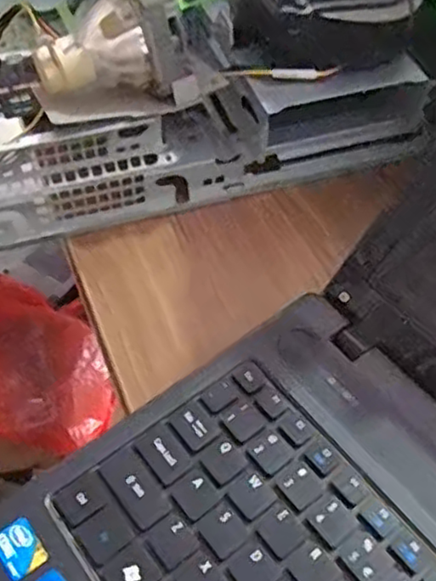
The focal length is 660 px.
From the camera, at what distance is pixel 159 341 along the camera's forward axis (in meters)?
0.45

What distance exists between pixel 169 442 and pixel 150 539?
4.2cm

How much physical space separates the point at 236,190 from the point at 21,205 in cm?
13.4

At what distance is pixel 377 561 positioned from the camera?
27.0 centimetres

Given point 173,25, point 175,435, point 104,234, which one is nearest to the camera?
point 175,435

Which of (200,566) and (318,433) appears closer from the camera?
(200,566)

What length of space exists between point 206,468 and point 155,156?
7.52 inches

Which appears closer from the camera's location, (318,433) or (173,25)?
(318,433)

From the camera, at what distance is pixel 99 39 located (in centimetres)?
36.1

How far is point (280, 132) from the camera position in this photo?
0.41m

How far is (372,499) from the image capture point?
11.17 inches

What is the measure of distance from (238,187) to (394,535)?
8.94 inches

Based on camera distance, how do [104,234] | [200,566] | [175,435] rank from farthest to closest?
[104,234], [175,435], [200,566]

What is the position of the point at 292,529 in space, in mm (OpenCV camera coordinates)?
(31, 99, 278)

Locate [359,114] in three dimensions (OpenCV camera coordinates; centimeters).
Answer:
(8.8, -11.0, 41.5)

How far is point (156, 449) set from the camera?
29.5cm

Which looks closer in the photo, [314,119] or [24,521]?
[24,521]

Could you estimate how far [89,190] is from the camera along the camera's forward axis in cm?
38.9

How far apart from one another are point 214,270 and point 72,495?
20.1cm

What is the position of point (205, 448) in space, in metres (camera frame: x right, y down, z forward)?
(-0.006, 0.070, 0.298)

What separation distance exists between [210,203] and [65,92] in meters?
0.11

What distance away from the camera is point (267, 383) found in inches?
12.50

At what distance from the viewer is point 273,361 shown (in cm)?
32.5
